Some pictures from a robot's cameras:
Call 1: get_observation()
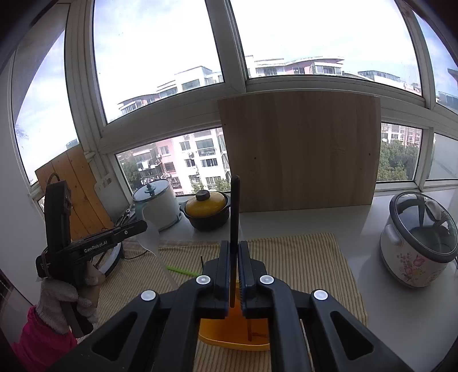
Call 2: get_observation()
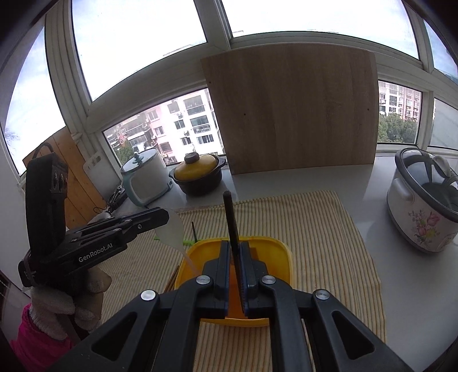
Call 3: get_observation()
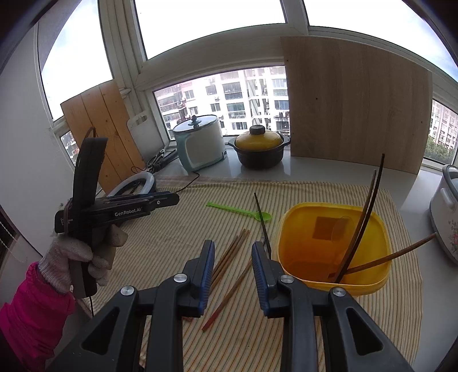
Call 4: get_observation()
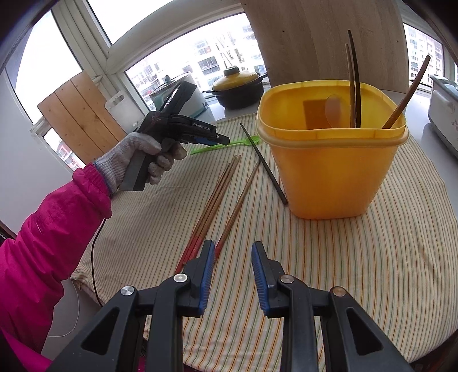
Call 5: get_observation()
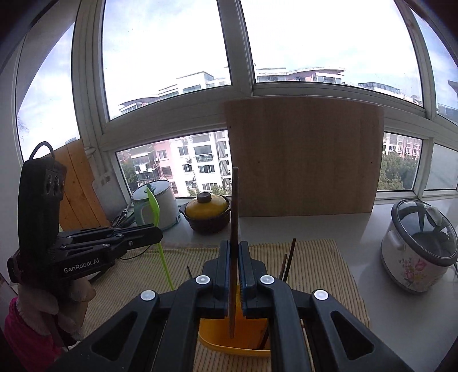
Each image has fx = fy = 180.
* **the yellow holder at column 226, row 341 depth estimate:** 10.7 inches
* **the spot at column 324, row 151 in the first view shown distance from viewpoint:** 19.4 inches
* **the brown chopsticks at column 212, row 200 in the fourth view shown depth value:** 11.4 inches
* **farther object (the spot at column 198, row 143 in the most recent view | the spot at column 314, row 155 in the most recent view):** the spot at column 198, row 143 in the most recent view
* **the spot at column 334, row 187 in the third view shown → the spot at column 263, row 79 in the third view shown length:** 17.3 inches
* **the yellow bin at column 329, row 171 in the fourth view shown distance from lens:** 5.1 inches
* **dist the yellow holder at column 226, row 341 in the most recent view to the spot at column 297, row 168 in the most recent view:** 20.5 inches
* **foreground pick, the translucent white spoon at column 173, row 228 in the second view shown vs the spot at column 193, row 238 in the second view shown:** the translucent white spoon at column 173, row 228 in the second view shown
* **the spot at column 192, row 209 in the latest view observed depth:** 22.8 inches
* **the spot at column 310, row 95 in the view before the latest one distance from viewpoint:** 6.6 inches
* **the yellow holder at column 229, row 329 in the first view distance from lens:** 12.0 inches
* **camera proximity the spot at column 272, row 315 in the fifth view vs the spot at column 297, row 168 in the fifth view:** the spot at column 272, row 315 in the fifth view
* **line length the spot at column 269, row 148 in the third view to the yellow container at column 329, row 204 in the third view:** 12.6 inches
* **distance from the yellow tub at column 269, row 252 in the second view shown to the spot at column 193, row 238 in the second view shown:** 9.9 inches
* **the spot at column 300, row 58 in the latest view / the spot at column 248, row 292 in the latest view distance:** 27.1 inches
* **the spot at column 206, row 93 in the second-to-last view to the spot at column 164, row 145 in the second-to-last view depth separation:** 13.5 inches
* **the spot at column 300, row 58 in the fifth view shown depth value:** 17.0 inches
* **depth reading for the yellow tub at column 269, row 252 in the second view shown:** 9.3 inches
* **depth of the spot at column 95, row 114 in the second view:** 21.2 inches
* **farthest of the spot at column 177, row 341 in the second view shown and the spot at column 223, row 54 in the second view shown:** the spot at column 223, row 54 in the second view shown
